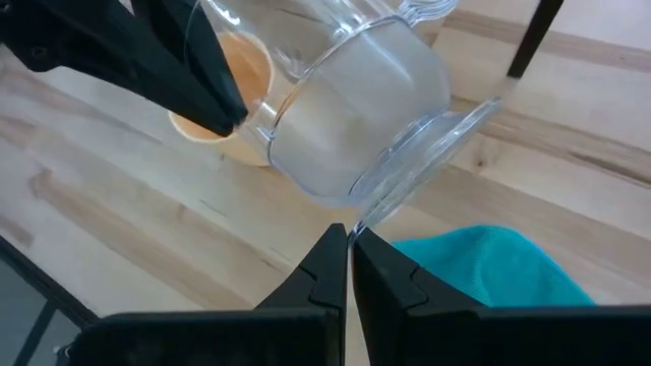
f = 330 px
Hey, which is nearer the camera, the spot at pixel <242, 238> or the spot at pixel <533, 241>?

the spot at pixel <533, 241>

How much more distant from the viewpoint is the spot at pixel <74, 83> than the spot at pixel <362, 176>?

about 0.310 m

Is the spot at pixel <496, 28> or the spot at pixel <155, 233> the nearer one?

the spot at pixel <496, 28>

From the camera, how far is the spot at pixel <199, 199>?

about 0.325 m

